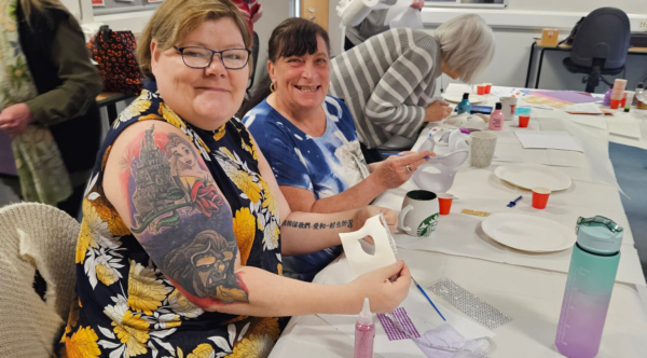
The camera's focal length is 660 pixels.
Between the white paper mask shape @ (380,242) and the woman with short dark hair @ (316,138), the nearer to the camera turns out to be the white paper mask shape.
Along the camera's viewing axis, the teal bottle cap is 1.05 m out.
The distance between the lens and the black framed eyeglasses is 1.21 m.
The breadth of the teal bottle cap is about 0.08 m.
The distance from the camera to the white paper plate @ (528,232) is 1.54 m.
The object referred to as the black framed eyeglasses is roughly 0.14 m long.
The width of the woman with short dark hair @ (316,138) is 0.44 m.
